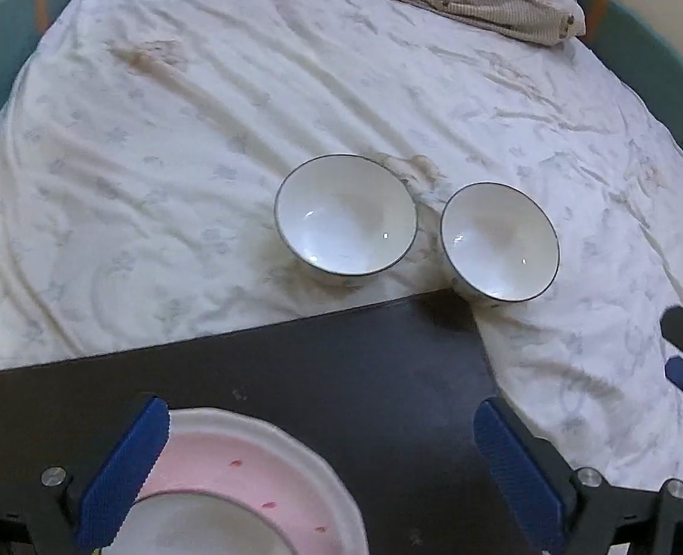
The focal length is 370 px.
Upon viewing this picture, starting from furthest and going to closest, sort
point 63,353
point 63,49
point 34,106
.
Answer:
point 63,49, point 34,106, point 63,353

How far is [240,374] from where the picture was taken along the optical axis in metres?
0.26

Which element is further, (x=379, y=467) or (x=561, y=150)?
(x=561, y=150)

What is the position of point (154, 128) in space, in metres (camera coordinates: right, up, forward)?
(-0.204, 0.168, 0.346)

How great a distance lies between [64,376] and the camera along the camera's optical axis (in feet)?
0.74

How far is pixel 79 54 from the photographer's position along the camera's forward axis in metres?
0.39

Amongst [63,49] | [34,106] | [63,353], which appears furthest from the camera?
[63,49]

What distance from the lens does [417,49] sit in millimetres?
493

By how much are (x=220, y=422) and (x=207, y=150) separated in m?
0.27

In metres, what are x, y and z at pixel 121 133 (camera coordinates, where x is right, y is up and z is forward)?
(-0.242, 0.165, 0.335)

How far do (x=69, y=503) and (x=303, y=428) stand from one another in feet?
0.71

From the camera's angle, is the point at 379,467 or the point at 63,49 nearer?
the point at 379,467

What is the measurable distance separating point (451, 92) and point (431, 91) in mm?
33

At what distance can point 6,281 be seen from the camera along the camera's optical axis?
24.0 cm

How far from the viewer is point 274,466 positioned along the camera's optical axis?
208 mm

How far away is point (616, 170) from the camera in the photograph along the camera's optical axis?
471mm

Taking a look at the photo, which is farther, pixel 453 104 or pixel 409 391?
pixel 453 104

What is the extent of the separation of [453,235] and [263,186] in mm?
184

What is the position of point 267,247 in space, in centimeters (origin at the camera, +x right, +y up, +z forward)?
(-6.4, 2.6, 31.3)

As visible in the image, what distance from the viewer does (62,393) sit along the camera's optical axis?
0.22m

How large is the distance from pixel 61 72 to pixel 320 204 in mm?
459

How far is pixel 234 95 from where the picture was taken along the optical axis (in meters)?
0.38

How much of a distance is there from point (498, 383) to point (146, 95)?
49.3 cm
